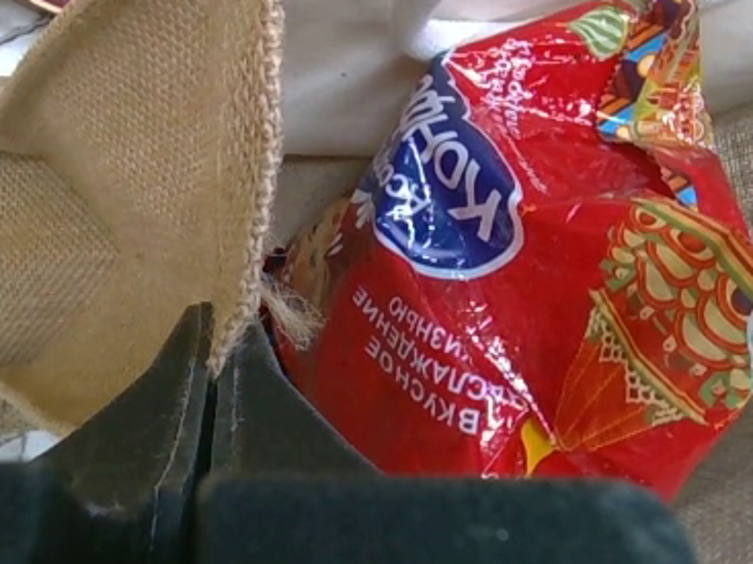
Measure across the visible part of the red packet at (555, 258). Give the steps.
Actual size ≈ 14.2 cm
Opposite edges: (425, 78), (701, 458)
Size in pixels = √((701 − 425)² + (458 − 78)²) = 470 px
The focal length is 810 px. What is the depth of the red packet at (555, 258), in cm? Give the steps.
Depth = focal length × actual size / size in pixels = 810 × 14.2 / 470 = 24.5 cm
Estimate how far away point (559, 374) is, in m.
0.23
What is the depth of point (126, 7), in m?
0.15
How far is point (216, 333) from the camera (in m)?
0.13
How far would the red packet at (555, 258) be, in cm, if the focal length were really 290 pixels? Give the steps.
Depth = focal length × actual size / size in pixels = 290 × 14.2 / 470 = 8.8 cm
